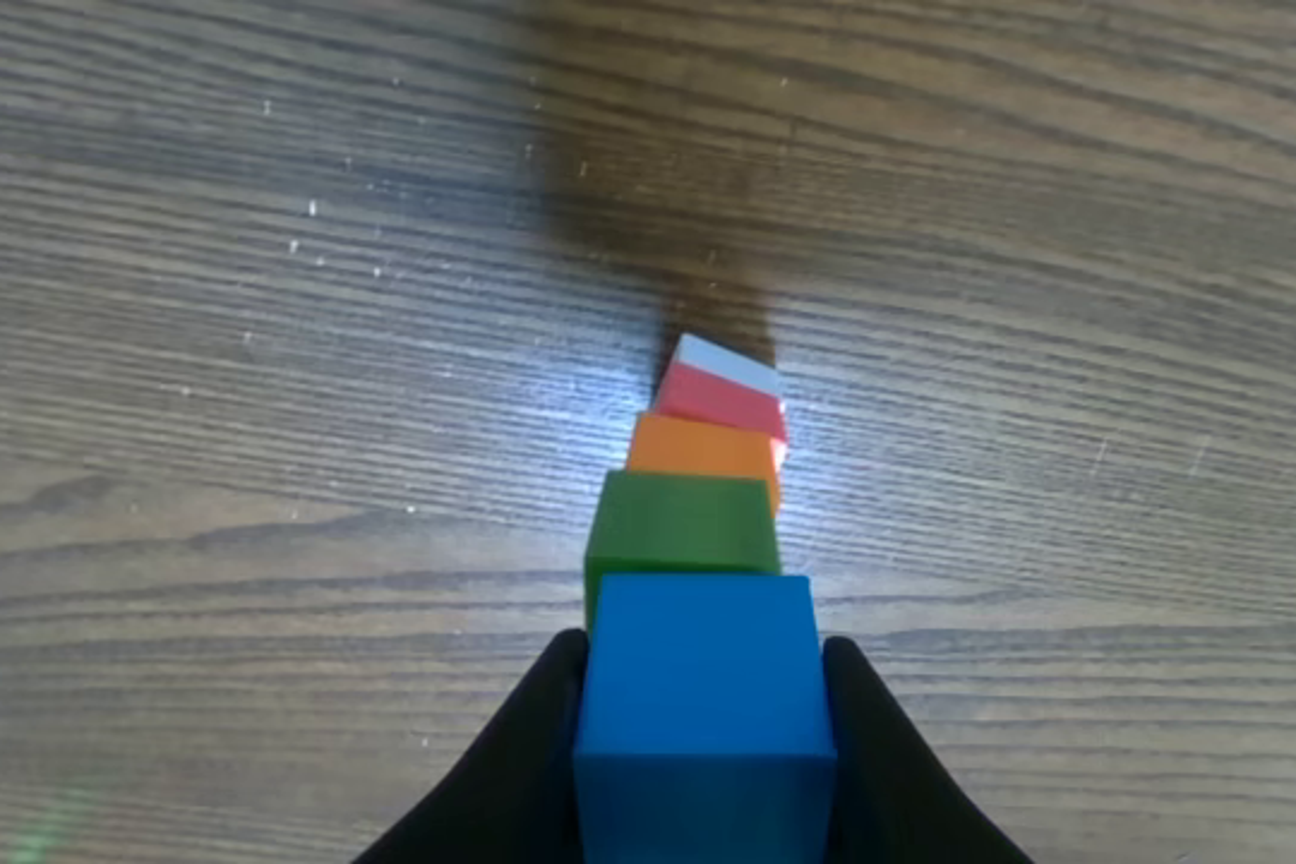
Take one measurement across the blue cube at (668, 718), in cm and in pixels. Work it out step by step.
Actual size ≈ 2.5 cm
Opposite edges: (582, 718), (829, 718)
Size in pixels = 829 - 582 = 247 px
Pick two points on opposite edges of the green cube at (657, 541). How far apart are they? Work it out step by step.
Actual size ≈ 2.7 cm
Opposite edges: (586, 552), (774, 525)
Size in pixels = √((774 - 586)² + (552 - 525)²) = 190 px
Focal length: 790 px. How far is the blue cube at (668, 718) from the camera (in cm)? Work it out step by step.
Distance = focal length × actual size / size in pixels = 790 × 2.5 / 247 = 8.0 cm
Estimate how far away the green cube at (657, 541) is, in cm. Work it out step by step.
Distance = focal length × actual size / size in pixels = 790 × 2.7 / 190 = 11.2 cm
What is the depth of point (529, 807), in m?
0.07
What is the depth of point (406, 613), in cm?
23.0
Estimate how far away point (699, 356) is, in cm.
18.5
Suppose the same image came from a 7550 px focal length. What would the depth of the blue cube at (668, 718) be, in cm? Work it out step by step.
Distance = focal length × actual size / size in pixels = 7550 × 2.5 / 247 = 76.4 cm
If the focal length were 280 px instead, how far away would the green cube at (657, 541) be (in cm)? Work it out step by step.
Distance = focal length × actual size / size in pixels = 280 × 2.7 / 190 = 4.0 cm
